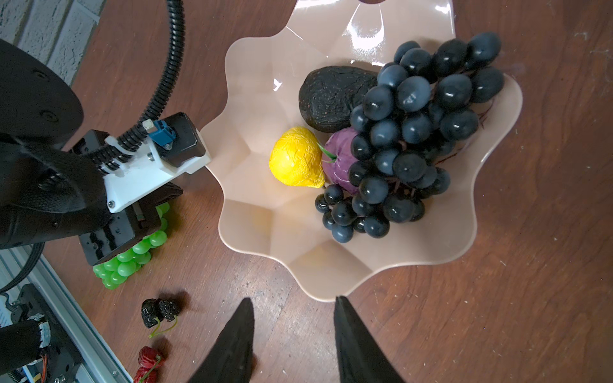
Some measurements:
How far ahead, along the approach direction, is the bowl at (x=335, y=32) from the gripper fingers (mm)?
approx. 191 mm

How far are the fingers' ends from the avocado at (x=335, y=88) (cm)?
approx. 16 cm

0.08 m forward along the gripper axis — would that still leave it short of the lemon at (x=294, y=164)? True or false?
true

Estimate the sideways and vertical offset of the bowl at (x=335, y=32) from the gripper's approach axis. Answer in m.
right by 0.04 m; up by 0.12 m

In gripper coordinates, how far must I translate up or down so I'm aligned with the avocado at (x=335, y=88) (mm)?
up by 75 mm

